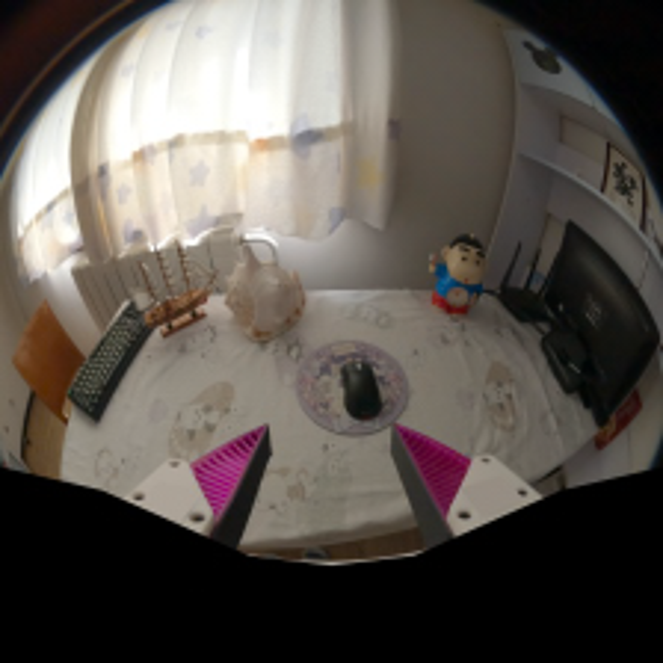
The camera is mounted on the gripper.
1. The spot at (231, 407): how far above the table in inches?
0.0
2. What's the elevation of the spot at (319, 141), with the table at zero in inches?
15.5
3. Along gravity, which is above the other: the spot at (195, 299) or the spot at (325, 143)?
spot at (325, 143)
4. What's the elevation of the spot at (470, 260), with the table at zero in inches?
7.2
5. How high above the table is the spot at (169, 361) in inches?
0.0
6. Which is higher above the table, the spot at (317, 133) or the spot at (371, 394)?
spot at (317, 133)
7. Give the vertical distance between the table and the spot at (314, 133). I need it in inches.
16.3
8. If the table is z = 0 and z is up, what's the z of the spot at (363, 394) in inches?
1.4
